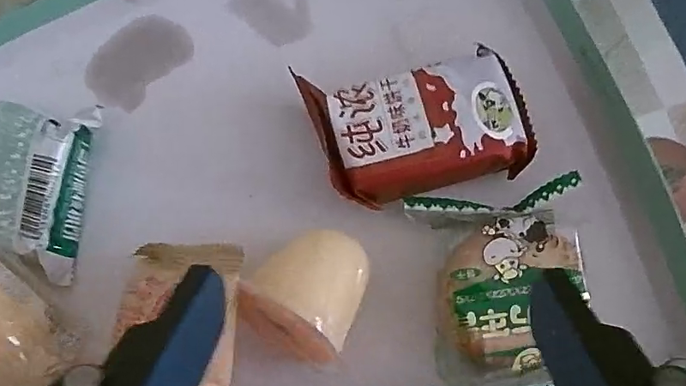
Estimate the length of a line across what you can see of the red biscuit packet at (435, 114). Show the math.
Physical span ≈ 7.1 cm
Edges: (322, 141), (523, 95)
Apparent span = √((523 − 322)² + (141 − 95)²) = 206 px
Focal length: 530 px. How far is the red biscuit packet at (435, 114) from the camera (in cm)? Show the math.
Depth = focal length × physical span / apparent span = 530 × 7.1 / 206 = 18.3 cm
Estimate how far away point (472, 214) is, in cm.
18.1
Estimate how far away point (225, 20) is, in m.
0.227
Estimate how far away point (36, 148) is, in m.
0.179
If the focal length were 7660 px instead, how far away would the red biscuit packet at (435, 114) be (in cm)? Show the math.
Depth = focal length × physical span / apparent span = 7660 × 7.1 / 206 = 264.0 cm
